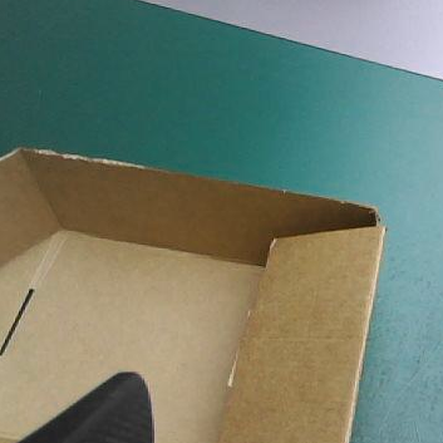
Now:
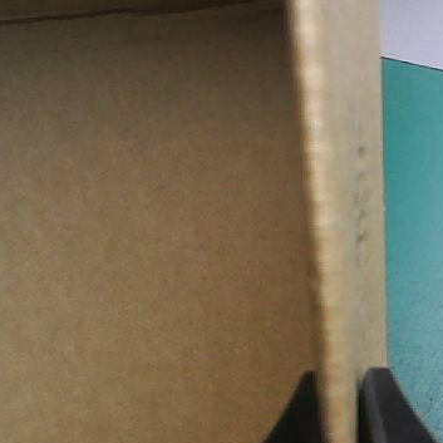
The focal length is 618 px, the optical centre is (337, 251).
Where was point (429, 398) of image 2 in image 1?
[417, 360]
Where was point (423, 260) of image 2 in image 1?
[399, 238]
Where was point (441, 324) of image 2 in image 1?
[420, 295]
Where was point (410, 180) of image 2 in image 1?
[380, 166]
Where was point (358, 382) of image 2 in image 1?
on the gripper
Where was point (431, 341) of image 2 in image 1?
[413, 311]
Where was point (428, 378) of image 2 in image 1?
[414, 343]
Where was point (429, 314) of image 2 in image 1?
[409, 286]
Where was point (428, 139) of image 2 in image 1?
[392, 130]
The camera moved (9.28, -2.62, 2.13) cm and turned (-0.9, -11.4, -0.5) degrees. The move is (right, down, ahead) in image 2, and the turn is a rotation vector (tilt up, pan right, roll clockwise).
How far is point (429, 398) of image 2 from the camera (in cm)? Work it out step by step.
In image 1: (417, 360)
Lens distortion: small
Without the rotation = (417, 360) rotated by (0.9, 11.4, 0.5) degrees = (546, 356)
Parallax in x = 546 − 429 = 117 px
Pixels from centre = 546 − 337 = 209 px
Depth = (focal length × move right − pixels from centre × move ahead) / parallax = (618 × 9.28 − 209 × 2.13) / 117 = (5735.04 − 445.17) / 117 = 5289.87 / 117 = 45.2 cm
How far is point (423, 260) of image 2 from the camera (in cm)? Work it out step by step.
In image 1: (399, 238)
Lens distortion: small
Without the rotation = (399, 238) rotated by (0.9, 11.4, 0.5) degrees = (528, 229)
Parallax in x = 528 − 423 = 105 px
Pixels from centre = 528 − 337 = 191 px
Depth = (focal length × move right − pixels from centre × move ahead) / parallax = (618 × 9.28 − 191 × 2.13) / 105 = (5735.04 − 406.83) / 105 = 5328.21 / 105 = 50.7 cm
